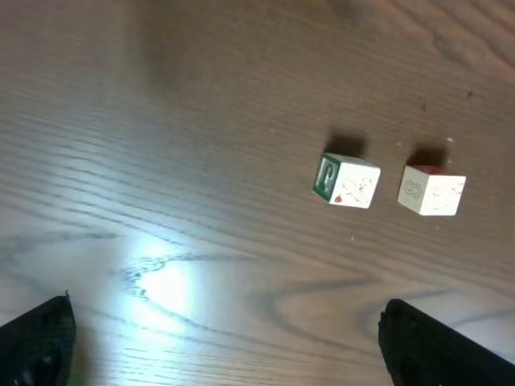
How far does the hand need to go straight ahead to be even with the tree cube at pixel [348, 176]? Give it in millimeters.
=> 143 mm forward.
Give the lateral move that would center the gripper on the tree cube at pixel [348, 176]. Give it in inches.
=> 3.2 in to the right or so.
